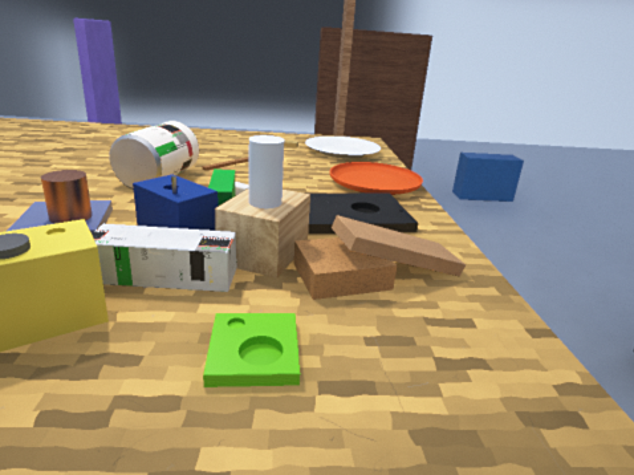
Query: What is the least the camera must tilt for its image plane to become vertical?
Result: 25°
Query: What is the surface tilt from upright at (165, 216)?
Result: 0°
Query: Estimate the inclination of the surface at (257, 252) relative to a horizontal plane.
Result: 90°
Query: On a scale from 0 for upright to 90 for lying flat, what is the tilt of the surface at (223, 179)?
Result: 90°
